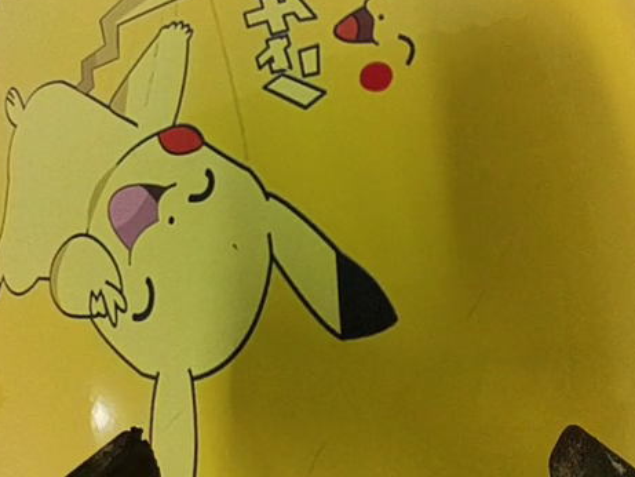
[INFO] larger camera distance pixel (81, 72) or pixel (584, 465): Pixel (81, 72)
[INFO] pixel (145, 447) depth estimate: 0.097 m
[INFO] pixel (106, 473) camera distance: 0.078 m
[INFO] pixel (69, 76) depth (from camera): 0.225 m
[INFO] Euclidean pixel (584, 465)–pixel (69, 76): 0.274 m
[INFO] d(pixel (143, 470), pixel (145, 447)): 0.006 m
[INFO] pixel (143, 470) z distance from camera: 0.093 m
[INFO] depth at pixel (106, 448): 0.086 m
